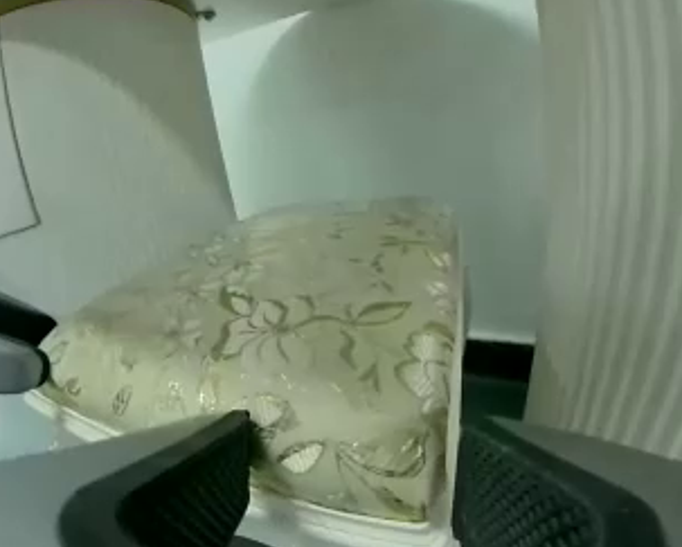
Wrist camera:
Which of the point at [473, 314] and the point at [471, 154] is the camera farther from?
the point at [473, 314]
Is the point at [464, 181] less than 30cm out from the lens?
no
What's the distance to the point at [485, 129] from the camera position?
49.1cm
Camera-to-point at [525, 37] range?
40.1cm
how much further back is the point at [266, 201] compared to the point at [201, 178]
33.0cm
